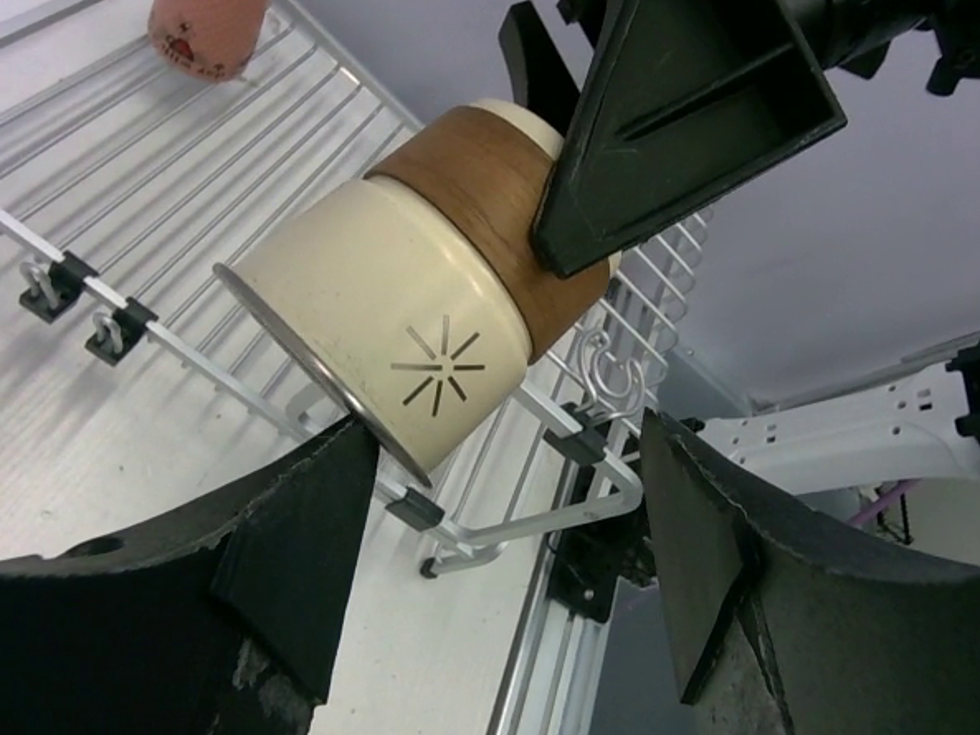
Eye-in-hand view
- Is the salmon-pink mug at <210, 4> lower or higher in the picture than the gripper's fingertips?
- Higher.
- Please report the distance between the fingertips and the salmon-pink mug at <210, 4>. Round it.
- 17 in.
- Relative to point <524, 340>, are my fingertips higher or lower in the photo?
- Lower.
